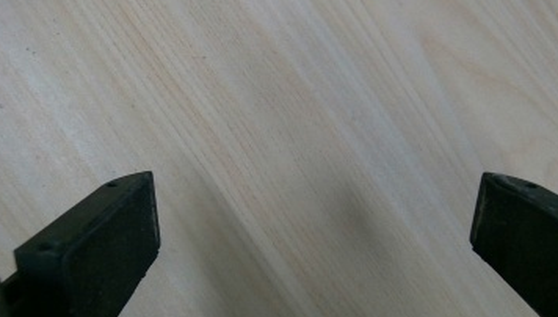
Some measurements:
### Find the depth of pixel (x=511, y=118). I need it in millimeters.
139

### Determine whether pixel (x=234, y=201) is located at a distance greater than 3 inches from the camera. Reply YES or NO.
YES.

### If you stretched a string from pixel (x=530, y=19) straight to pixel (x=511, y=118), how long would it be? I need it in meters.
0.045

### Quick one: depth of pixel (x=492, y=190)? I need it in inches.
3.2

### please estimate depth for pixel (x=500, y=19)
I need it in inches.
5.6

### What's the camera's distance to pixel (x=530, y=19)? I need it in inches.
5.7

